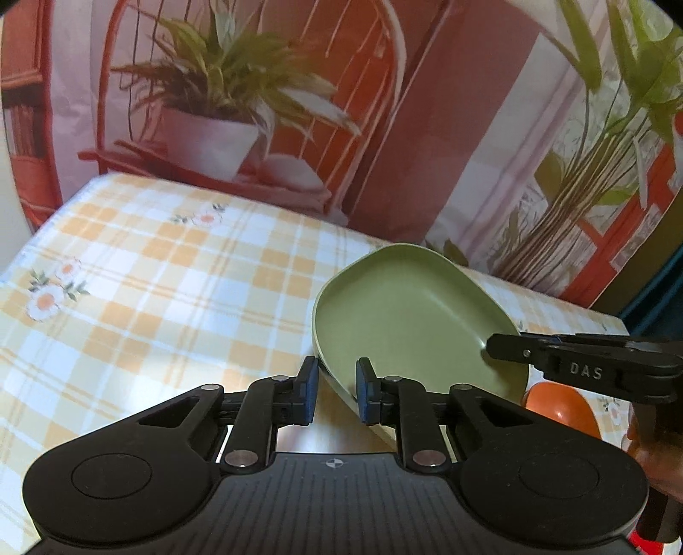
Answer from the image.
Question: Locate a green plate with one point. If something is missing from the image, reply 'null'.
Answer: column 410, row 316

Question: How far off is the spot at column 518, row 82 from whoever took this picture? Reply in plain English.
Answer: I'd say 25.6 centimeters.

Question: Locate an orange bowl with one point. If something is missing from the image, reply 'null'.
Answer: column 559, row 406

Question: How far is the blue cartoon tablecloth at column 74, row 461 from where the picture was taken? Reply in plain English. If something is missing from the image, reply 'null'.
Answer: null

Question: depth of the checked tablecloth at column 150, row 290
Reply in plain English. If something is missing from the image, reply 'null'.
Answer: Roughly 21.9 centimeters.

